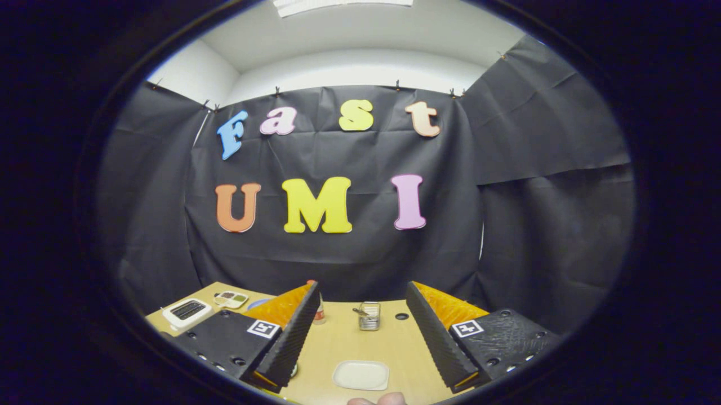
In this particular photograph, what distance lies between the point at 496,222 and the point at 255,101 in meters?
1.702

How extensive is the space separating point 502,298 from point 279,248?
3.921 ft

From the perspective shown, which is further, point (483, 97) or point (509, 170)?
point (483, 97)

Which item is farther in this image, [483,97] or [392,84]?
[392,84]

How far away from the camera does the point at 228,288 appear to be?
687mm

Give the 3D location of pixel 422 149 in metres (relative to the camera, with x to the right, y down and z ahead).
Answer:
(0.305, -0.351, 0.896)

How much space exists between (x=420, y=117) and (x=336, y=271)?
108.0 cm

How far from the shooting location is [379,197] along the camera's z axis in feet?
2.914

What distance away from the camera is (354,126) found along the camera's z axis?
2.948 ft

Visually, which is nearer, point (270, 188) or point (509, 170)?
point (509, 170)

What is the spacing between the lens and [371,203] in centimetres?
88.8

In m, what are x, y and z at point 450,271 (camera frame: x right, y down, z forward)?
(0.465, 0.408, 0.855)

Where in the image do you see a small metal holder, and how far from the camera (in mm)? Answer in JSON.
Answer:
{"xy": [369, 315], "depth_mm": 511}

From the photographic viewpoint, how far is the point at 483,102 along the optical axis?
696 mm

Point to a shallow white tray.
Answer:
(360,375)

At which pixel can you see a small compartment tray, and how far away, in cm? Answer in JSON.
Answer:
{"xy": [230, 299], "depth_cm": 55.7}

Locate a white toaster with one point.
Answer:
(186, 312)

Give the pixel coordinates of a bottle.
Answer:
(319, 314)

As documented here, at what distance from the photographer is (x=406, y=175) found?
0.886 metres

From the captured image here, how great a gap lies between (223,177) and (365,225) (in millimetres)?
923

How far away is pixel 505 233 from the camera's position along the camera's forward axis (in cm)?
67.0

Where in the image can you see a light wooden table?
(343,343)

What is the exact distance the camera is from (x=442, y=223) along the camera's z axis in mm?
881
